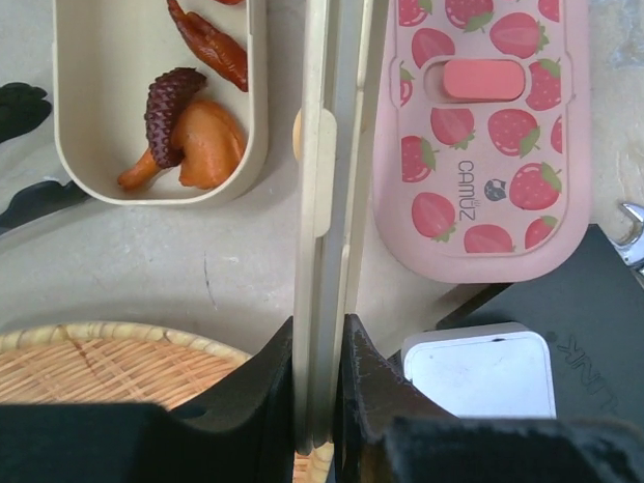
> Say how far the pink strawberry lid at pixel column 479, row 130 is from the beige lunch box at pixel column 256, row 119. Answer in m.
about 0.108 m
> Say how far point column 284, row 130 is from the beige inner lid at pixel column 329, row 181. Answer in m.
about 0.193 m
> Say how far point column 436, row 349 is from point column 334, row 265. Answer in m.
about 0.140 m
